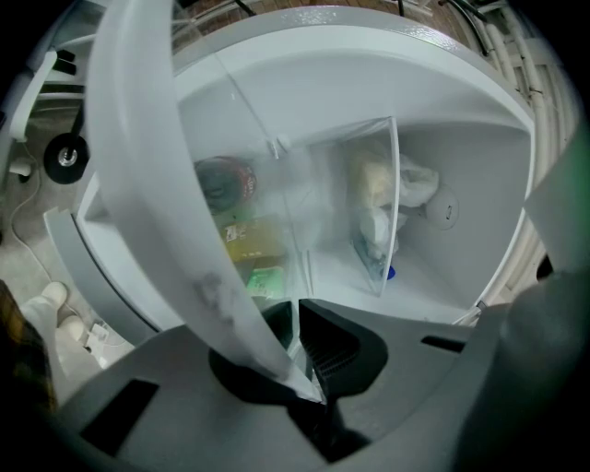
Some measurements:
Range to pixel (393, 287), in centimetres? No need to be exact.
34 cm.
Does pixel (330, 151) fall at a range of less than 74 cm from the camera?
Yes.
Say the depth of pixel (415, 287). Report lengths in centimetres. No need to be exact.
31 cm.
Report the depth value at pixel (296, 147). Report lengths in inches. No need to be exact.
15 in.
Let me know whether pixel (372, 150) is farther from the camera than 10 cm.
Yes.
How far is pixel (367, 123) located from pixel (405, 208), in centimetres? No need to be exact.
25 cm.
